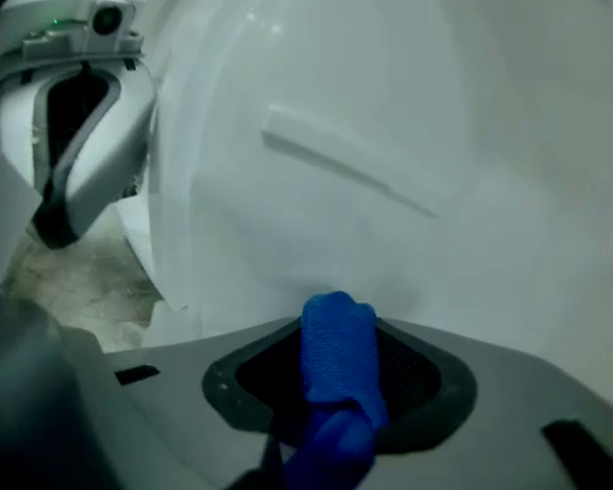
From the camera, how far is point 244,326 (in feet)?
0.43

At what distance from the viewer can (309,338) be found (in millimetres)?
88

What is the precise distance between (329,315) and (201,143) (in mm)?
120

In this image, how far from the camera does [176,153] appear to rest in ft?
0.33

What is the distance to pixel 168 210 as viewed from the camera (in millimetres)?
117

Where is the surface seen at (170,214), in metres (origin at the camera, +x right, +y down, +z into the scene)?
(-0.099, -0.020, 0.117)

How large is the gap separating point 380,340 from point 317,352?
0.03 meters

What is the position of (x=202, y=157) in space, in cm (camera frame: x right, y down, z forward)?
(-6.2, -4.9, 9.4)

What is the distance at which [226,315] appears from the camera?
0.434 ft

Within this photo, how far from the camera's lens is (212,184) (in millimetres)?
98

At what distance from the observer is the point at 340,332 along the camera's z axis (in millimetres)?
85

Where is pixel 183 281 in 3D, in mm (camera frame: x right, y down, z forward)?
(-100, 30, 136)

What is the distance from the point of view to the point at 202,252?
116 mm

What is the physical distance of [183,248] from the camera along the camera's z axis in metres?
0.12
